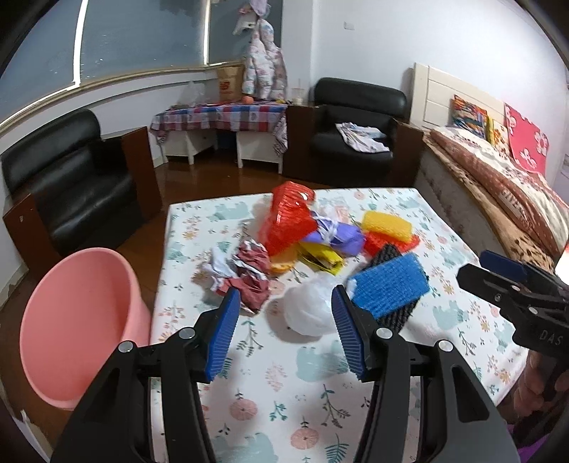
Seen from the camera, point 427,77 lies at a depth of 1181 mm.
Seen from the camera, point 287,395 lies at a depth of 152 mm.
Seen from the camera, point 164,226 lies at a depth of 1095 mm.
